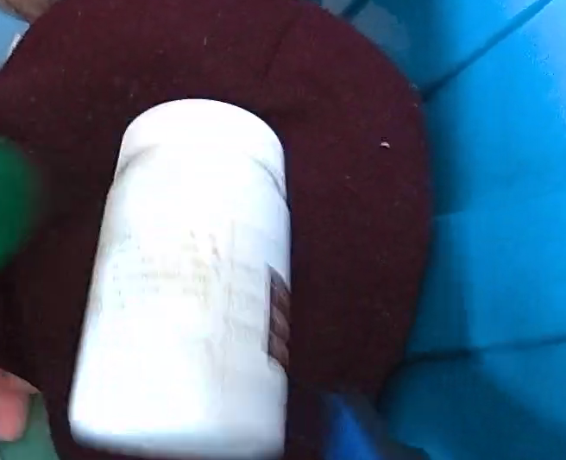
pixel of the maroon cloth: 340,110
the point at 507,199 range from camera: 14.2 cm
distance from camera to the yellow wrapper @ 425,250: not in this picture
